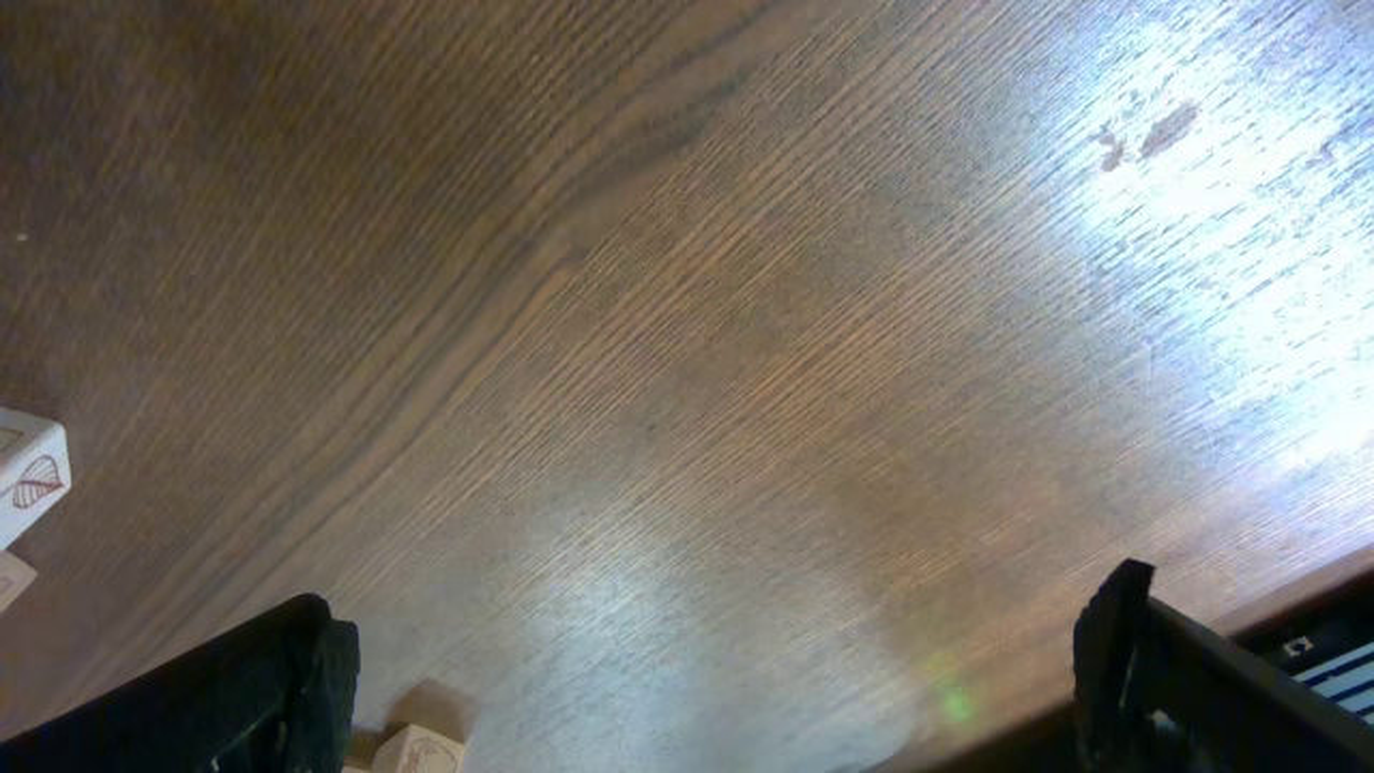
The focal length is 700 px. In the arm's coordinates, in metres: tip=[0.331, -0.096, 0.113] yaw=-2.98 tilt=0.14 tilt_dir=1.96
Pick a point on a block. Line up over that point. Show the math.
Block: at (35, 469)
Going straight down, the gripper lands at: (670, 276)
Gap right in the picture ~ -0.198 m
Gap up in the picture ~ -0.058 m
Picture right, in the arm's axes = (cos(yaw), sin(yaw)) = (cos(-2.98), sin(-2.98)) = (-0.987, -0.161)
Picture up, in the arm's axes = (-sin(yaw), cos(yaw)) = (0.161, -0.987)
Move = gap right * picture right + gap up * picture up = -0.198 * (-0.987, -0.161) + (-0.058) * (0.161, -0.987) = (0.186, 0.089) m
New position = tip + move = (0.331, -0.096) + (0.186, 0.089) = (0.517, -0.007) m
Length of the move = sqrt(0.186**2 + 0.089**2) = 0.206 m
Already lined up (within 0.02 m)? 0.206 >= 0.02, so no
